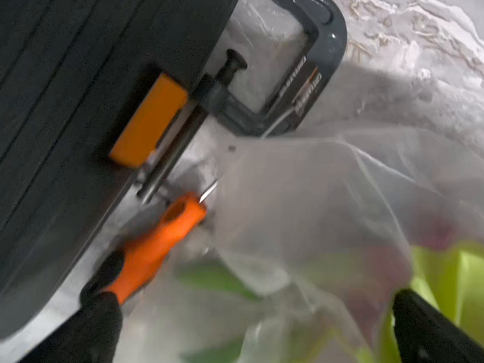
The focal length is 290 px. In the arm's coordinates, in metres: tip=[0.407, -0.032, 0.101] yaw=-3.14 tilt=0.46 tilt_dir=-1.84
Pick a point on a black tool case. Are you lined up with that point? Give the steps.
Black tool case: pixel (8, 81)
Where the gripper would land: (242, 230)
Error right in the image ~ -0.087 m
Error up in the image ~ 0.072 m
Image right, in the arm's axes = (cos(yaw), sin(yaw)) = (cos(-3.14), sin(-3.14)) = (-1.000, -0.002)
Image up, in the arm's axes = (-sin(yaw), cos(yaw)) = (0.002, -1.000)
Move = error right * image right + error up * image up = -0.087 * (-1.000, -0.002) + 0.072 * (0.002, -1.000) = (0.087, -0.072) m
Target = tip + move = (0.407, -0.032) + (0.087, -0.072) = (0.494, -0.104) m
Distance to move = sqrt(0.087**2 + (-0.072)**2) = 0.113 m
Lined up (within 0.02 m)? 0.113 >= 0.02, so no
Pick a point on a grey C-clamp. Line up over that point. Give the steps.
Grey C-clamp: pixel (318, 50)
Where the gripper would land: (242, 230)
Error right in the image ~ 0.044 m
Error up in the image ~ 0.103 m
Image right, in the arm's axes = (cos(yaw), sin(yaw)) = (cos(-3.14), sin(-3.14)) = (-1.000, -0.002)
Image up, in the arm's axes = (-sin(yaw), cos(yaw)) = (0.002, -1.000)
Move = error right * image right + error up * image up = 0.044 * (-1.000, -0.002) + 0.103 * (0.002, -1.000) = (-0.044, -0.103) m
Target = tip + move = (0.407, -0.032) + (-0.044, -0.103) = (0.363, -0.135) m
Distance to move = sqrt((-0.044)**2 + (-0.103)**2) = 0.112 m
Lined up before the move (within 0.02 m)? 0.112 >= 0.02, so no
